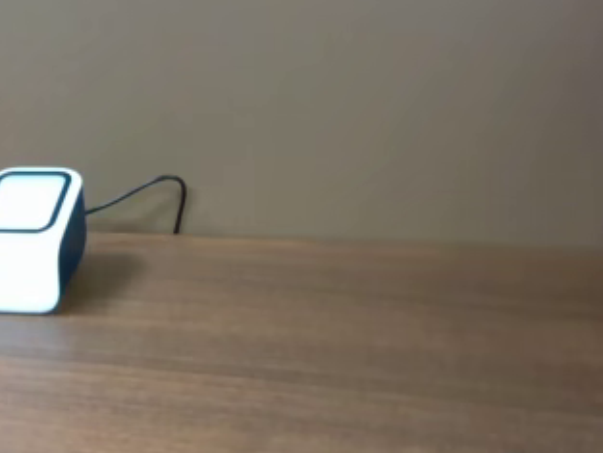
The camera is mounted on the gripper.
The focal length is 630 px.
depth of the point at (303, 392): 409 millimetres
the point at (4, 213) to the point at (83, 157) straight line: 135 millimetres
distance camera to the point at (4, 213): 487 millimetres
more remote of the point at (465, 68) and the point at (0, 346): the point at (465, 68)
